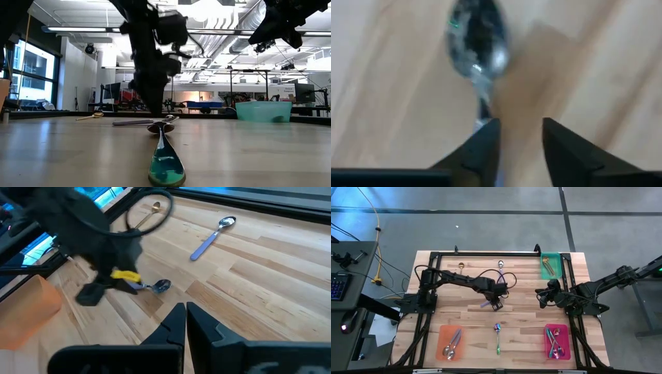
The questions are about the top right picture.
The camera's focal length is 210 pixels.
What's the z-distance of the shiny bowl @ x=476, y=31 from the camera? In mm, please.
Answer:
~105 millimeters
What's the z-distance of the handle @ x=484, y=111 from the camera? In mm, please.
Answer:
~127 millimeters
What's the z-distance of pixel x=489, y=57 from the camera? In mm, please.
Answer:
~107 millimeters
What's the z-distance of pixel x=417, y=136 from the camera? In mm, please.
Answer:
~131 millimeters
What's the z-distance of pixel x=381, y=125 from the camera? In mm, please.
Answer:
~129 millimeters
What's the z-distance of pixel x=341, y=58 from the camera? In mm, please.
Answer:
~123 millimeters
